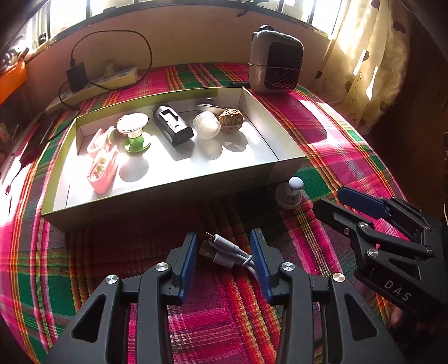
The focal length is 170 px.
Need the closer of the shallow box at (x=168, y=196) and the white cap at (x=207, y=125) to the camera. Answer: The shallow box.
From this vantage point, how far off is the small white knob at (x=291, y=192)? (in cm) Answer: 14.1 cm.
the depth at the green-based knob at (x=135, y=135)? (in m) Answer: 0.158 m.
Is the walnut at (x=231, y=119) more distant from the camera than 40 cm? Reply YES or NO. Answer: NO.
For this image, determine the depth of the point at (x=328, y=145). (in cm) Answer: 22.5 cm.
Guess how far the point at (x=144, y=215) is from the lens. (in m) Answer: 0.133 m.
